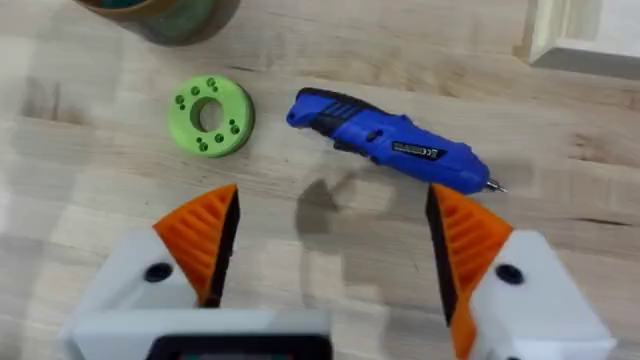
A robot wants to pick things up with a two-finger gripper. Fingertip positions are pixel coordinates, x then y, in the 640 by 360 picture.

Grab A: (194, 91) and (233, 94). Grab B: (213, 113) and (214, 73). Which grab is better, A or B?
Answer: B

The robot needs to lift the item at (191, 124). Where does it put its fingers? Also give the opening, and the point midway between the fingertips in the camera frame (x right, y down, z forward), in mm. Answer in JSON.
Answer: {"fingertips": [[228, 76], [235, 157]], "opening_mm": 90, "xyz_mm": [-100, -63, 399]}

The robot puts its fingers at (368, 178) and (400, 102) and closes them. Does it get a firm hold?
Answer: Yes

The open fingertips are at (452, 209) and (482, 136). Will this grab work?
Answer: No

